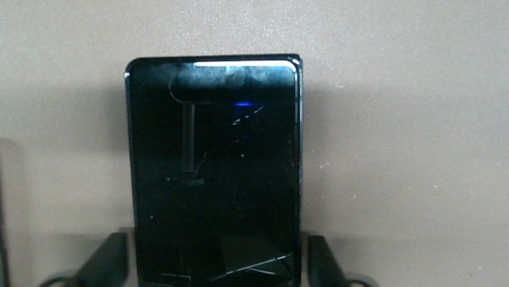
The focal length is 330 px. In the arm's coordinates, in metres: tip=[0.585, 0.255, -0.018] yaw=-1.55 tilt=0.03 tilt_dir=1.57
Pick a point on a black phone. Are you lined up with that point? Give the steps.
Black phone: pixel (213, 175)
Going straight down, the gripper lands at: (220, 244)
Gap right in the picture: about 0.000 m
Gap up in the picture: about 0.043 m
Picture right, in the arm's axes = (cos(yaw), sin(yaw)) = (cos(-1.55), sin(-1.55)) = (0.021, -1.000)
Picture up, in the arm's axes = (-sin(yaw), cos(yaw)) = (1.000, 0.021)
Move = gap right * picture right + gap up * picture up = 0.000 * (0.021, -1.000) + 0.043 * (1.000, 0.021) = (0.043, 0.001) m
Target = tip + move = (0.585, 0.255) + (0.043, 0.001) = (0.628, 0.256) m
Length of the move = sqrt(0.043^2 + 0.001^2) = 0.043 m
Lined up (within 0.02 m)? 0.043 >= 0.02, so no
